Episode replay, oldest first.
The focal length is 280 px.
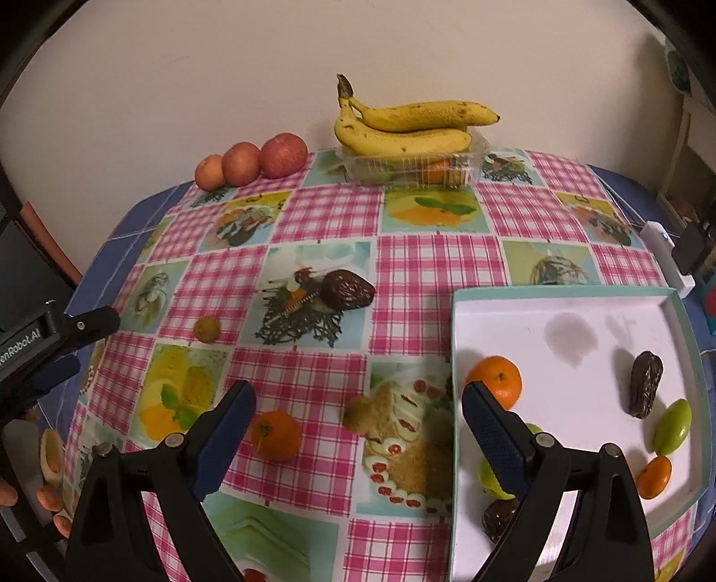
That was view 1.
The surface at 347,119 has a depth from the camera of 270mm.
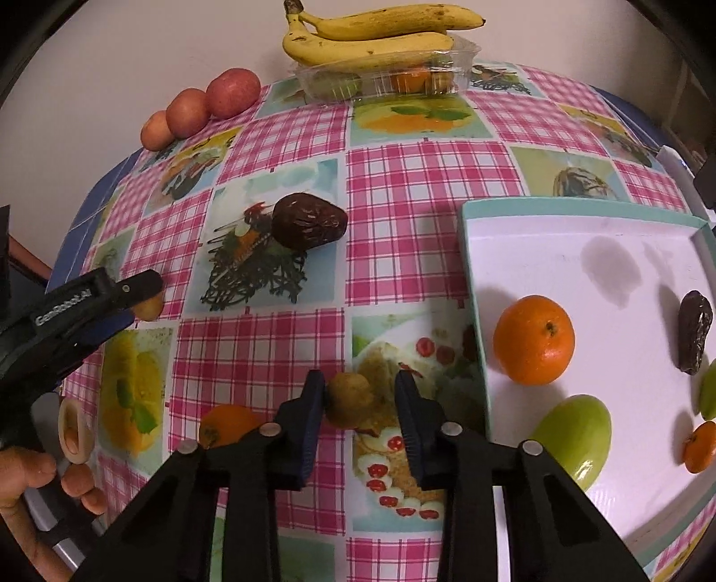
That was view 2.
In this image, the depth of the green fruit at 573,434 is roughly 69mm.
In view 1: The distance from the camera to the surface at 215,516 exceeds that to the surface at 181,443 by 81mm.
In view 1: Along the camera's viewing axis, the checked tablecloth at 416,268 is 241mm out.
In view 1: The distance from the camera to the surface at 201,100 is 344mm.
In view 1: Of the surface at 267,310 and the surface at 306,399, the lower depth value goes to the surface at 306,399.
